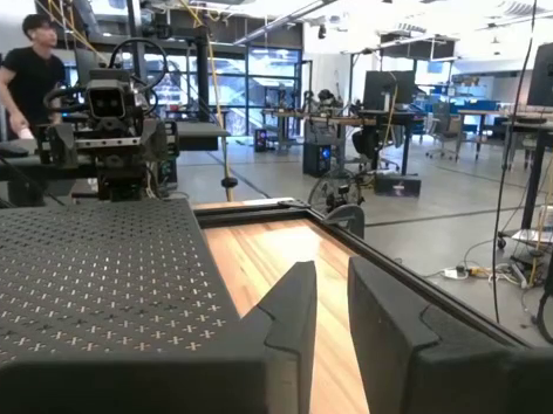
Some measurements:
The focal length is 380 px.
what depth is pixel (505, 81) at
a) 4.75 m
b) 9.75 m
a) 4.75 m
Work out how far pixel (265, 84) is from pixel (491, 306).
a) 9.11 m
b) 19.73 m
c) 4.20 m
d) 42.77 m
c) 4.20 m
please estimate depth for pixel (265, 84)
a) 2.68 m
b) 5.29 m
c) 3.77 m
b) 5.29 m
